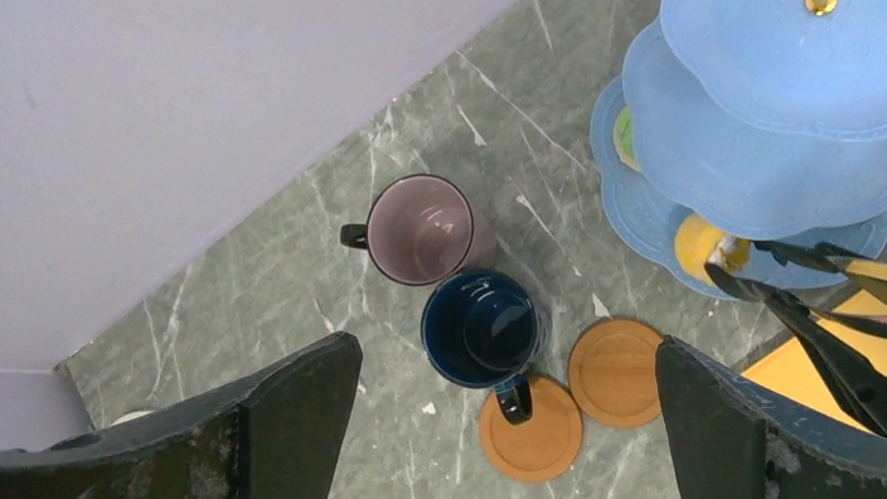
Relative to the yellow cupcake located at (699, 237), the dark-blue mug located at (481, 320) is on the left in the image.
the location of the mauve mug located at (426, 237) relative to the dark-blue mug located at (481, 320), in camera left/right, up/down, forward/back: 5.1 centimeters left, 7.5 centimeters up and 0.9 centimeters forward
In image terms, the vertical direction the dark-blue mug located at (481, 320) must move to reach the yellow cupcake located at (699, 237) is up.
